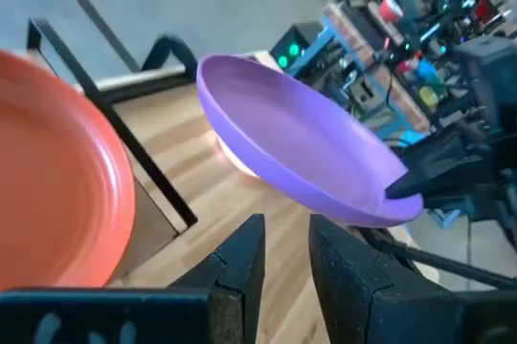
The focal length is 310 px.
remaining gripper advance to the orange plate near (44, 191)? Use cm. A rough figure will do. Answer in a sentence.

The remaining forward travel before the fingers are even with the orange plate near (44, 191) is 9 cm.

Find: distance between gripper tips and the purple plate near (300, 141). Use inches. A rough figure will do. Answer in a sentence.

The purple plate near (300, 141) is located 7 in from the end effector's fingertips.

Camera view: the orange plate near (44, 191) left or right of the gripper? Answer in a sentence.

The lateral correction needed for the orange plate near (44, 191) is to the left.

